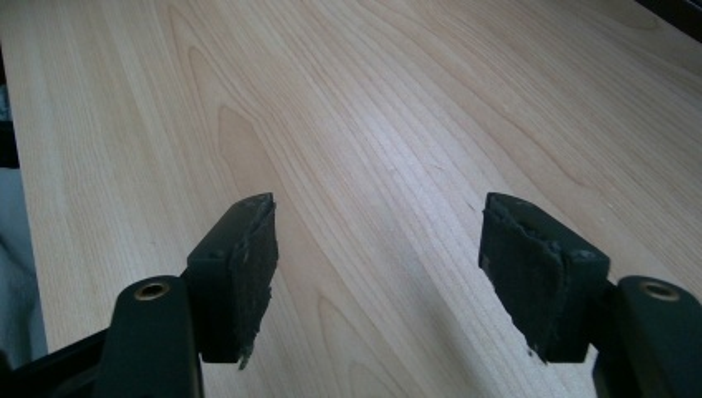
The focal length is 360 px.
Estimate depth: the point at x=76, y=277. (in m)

Depth: 0.19m.

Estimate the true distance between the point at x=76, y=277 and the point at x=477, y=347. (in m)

approx 0.20m

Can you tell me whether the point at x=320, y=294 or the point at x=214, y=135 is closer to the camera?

Going with the point at x=320, y=294.

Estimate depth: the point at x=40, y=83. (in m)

Close to 0.25m.

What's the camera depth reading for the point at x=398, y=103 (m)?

The point at x=398, y=103 sits about 0.20m away.

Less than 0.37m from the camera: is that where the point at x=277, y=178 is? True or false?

true

